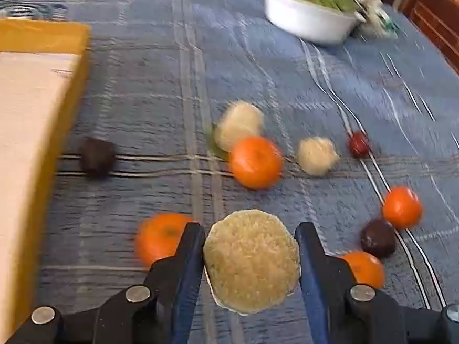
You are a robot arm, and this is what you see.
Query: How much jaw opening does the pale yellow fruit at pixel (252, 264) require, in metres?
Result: 0.034 m
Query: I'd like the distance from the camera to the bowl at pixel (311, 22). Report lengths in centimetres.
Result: 38.0 cm
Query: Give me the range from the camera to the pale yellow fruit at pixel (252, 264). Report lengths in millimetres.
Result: 106 mm
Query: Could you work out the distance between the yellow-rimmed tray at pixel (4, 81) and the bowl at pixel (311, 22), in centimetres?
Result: 35.2 cm
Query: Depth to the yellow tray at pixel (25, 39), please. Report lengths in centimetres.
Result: 25.0 cm
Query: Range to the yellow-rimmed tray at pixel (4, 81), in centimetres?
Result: 23.1 cm
